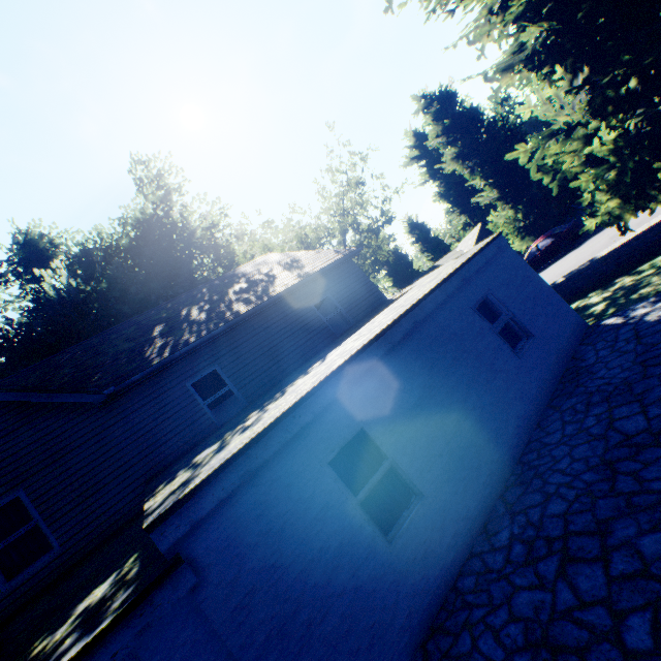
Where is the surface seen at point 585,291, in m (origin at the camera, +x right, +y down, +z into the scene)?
(8.71, -1.33, 11.31)

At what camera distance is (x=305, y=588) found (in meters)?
4.15

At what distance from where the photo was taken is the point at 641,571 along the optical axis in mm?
3182

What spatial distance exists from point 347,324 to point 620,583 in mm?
13452

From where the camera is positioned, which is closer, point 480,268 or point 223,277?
point 480,268

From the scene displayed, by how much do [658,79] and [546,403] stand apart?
23.7ft

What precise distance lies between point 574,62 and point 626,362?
6.89m

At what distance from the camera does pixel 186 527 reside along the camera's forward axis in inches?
156

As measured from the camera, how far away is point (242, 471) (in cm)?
444

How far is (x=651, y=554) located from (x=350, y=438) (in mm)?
3485

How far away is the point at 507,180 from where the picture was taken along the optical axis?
24.0 meters

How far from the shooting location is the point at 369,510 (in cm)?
516

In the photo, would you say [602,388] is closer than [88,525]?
Yes

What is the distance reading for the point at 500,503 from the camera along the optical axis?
549 cm

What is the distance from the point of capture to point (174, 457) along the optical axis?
8.60 m

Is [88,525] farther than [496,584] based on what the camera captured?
Yes

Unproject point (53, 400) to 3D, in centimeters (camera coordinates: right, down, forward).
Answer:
(-664, 167, 791)

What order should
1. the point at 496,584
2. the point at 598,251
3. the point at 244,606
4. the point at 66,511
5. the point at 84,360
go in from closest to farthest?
the point at 244,606 < the point at 496,584 < the point at 66,511 < the point at 84,360 < the point at 598,251

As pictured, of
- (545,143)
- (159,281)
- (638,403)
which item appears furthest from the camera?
(159,281)

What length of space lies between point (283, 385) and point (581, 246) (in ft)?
64.4

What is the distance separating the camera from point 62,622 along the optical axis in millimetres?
4219

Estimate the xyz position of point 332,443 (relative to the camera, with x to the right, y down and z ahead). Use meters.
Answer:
(0.02, 1.74, 5.08)

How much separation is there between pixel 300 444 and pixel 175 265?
20.4 m
